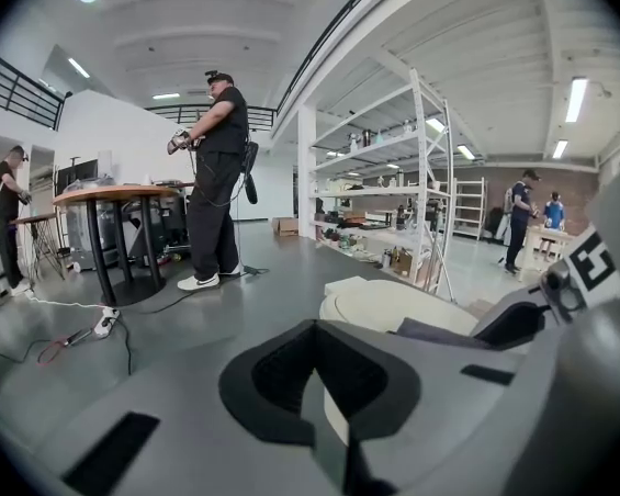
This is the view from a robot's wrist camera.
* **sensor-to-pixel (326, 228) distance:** 2.84 metres
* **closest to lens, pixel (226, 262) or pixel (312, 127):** pixel (226, 262)
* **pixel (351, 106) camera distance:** 2.55 metres
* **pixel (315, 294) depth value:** 1.10 metres
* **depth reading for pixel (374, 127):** 1.64 metres
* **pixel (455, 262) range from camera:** 2.40 metres
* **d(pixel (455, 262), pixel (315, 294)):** 2.89 metres
